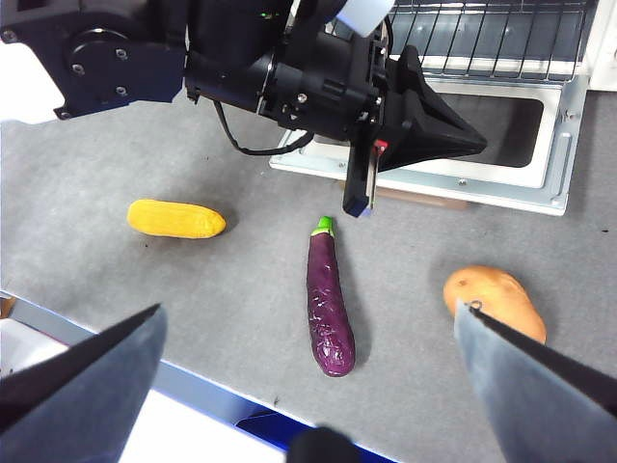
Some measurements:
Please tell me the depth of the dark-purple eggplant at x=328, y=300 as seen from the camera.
41.4 cm.
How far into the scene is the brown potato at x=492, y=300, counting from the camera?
35.4 cm.
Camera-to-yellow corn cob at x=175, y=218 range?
50.7 cm.
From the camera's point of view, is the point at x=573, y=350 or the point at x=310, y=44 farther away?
The point at x=573, y=350.
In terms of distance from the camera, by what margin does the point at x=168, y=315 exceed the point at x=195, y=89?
25.0 cm.
